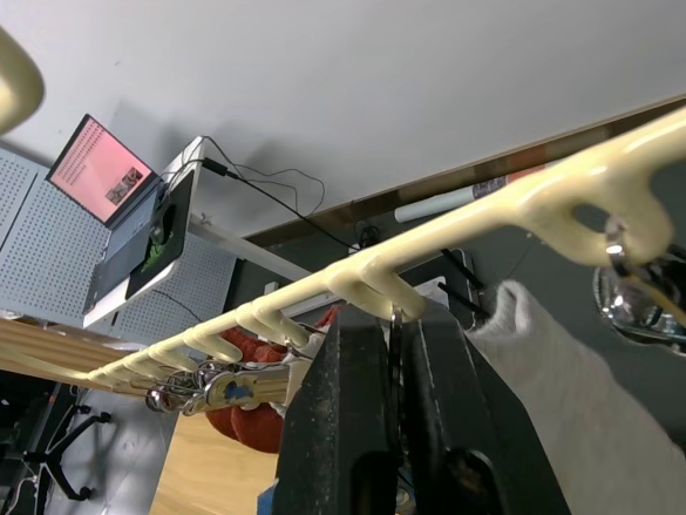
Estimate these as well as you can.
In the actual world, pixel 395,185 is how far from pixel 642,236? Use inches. Estimated: 49.3 inches.
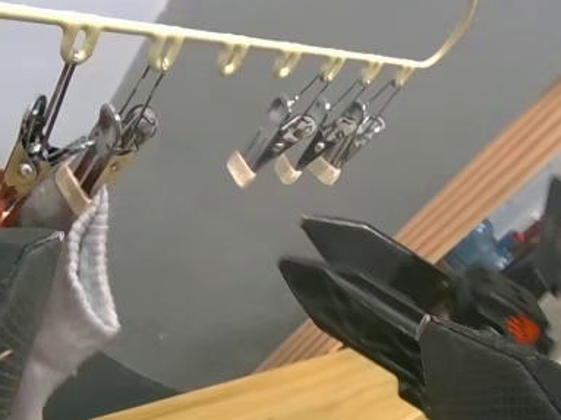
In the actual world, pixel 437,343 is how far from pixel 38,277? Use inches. Estimated: 2.8 inches.
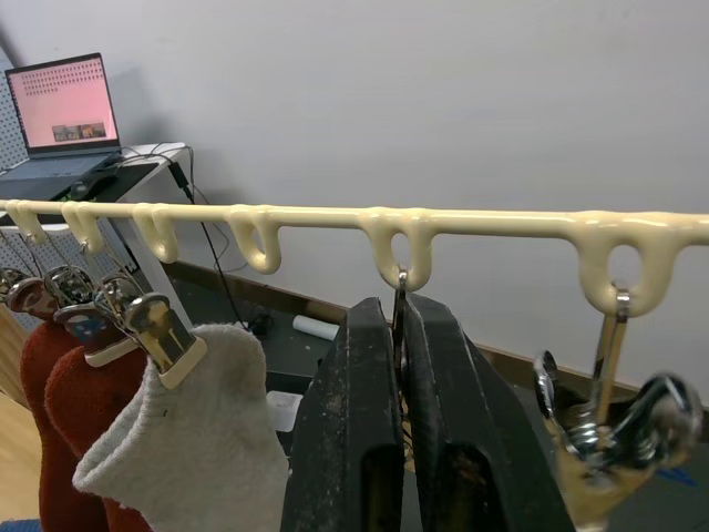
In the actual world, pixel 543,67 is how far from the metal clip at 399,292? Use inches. Estimated: 26.4 inches.
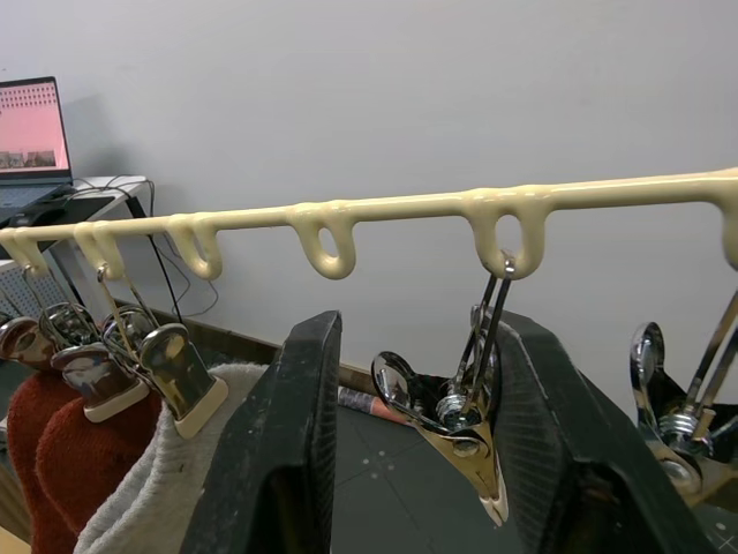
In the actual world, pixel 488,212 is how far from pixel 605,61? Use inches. Estimated: 24.8 inches.
